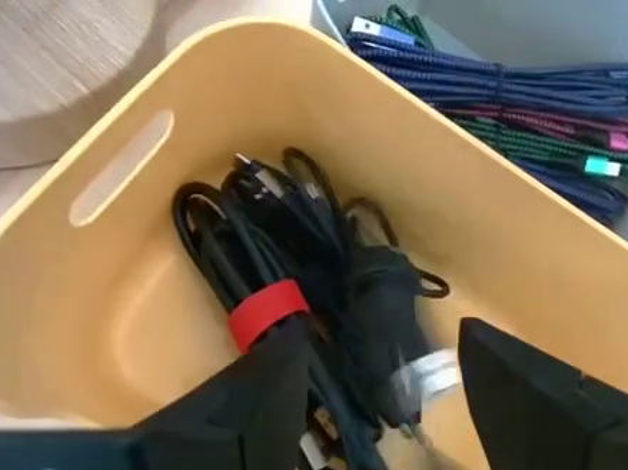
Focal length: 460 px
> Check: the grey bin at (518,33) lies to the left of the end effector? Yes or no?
No.
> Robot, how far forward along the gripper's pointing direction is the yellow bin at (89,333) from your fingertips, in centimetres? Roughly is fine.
5 centimetres.
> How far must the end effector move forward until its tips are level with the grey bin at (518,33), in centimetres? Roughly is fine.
19 centimetres.
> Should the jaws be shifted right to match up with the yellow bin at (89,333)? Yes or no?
No.
